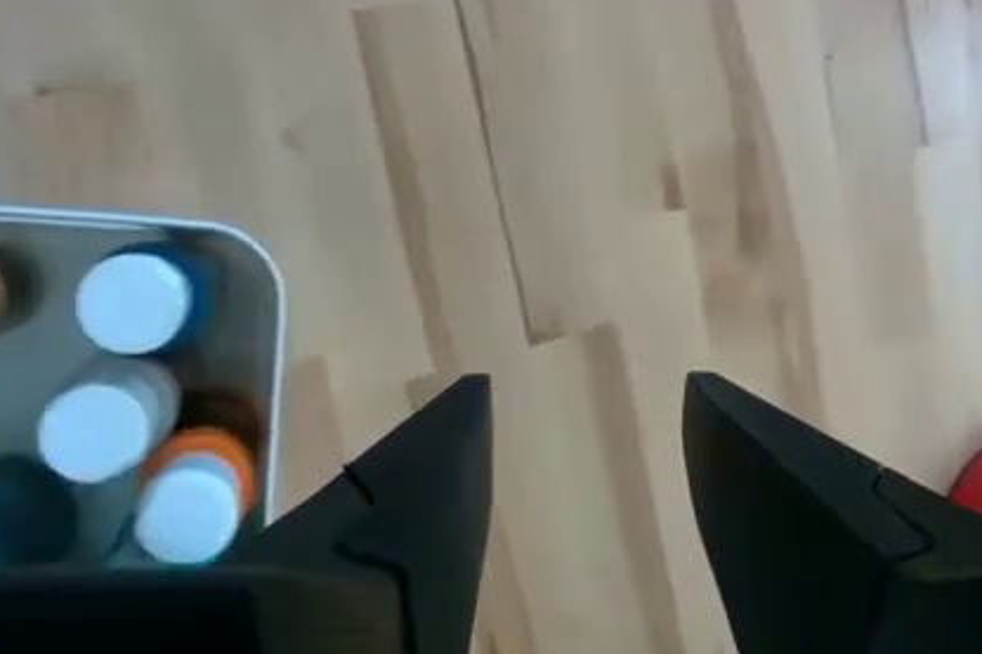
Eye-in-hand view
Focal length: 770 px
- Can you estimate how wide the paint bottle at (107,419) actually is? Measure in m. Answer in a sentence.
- From the image, the width of the paint bottle at (107,419) is estimated at 0.026 m.
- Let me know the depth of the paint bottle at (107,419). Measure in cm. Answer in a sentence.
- From where the picture was taken, the paint bottle at (107,419) is about 20.7 cm away.
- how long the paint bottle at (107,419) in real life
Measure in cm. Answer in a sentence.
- The estimated length of the paint bottle at (107,419) is 4.0 cm.
